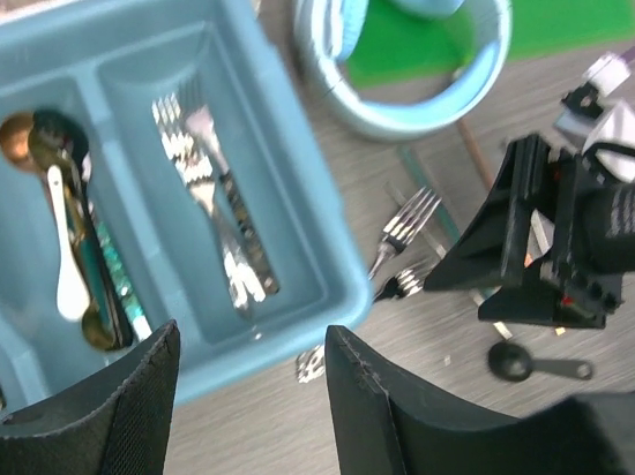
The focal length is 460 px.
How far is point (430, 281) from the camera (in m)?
0.34
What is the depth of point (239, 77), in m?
0.36
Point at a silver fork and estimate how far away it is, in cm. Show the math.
Position in the image: (194, 167)
Edge pixels: (162, 98), (250, 296)
Span in the image = sqrt((250 - 162)^2 + (296 - 98)^2) = 217 px
Physical span ≈ 19.2 cm
Distance = focal length * physical span / span in the image = 460 * 19.2 / 217 = 40.7 cm
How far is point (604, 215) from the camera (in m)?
0.27
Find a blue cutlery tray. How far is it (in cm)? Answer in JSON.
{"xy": [95, 60], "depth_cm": 35.5}
